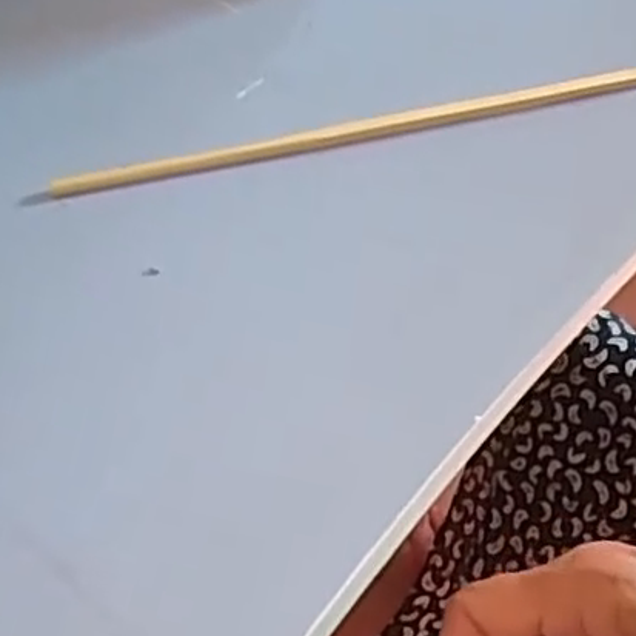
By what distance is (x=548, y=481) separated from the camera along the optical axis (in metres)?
0.56

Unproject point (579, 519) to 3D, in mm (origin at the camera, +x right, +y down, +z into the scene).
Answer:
(144, 111, 542)

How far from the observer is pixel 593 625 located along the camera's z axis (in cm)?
27.0

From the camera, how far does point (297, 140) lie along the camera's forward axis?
37.9 cm

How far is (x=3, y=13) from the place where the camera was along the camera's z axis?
0.45m

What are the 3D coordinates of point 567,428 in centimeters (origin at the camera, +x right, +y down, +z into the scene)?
(14.1, 6.3, 55.7)

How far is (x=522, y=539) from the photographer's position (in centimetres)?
56.5

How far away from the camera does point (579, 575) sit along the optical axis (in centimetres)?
27.4

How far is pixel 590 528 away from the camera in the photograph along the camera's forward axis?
53.6 cm

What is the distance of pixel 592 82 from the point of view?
0.39m

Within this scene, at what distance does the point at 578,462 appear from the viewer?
21.63 inches

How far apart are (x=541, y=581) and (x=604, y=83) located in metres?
0.20

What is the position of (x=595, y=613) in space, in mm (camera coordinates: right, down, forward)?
(76, 81, 268)

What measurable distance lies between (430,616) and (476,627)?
316 millimetres
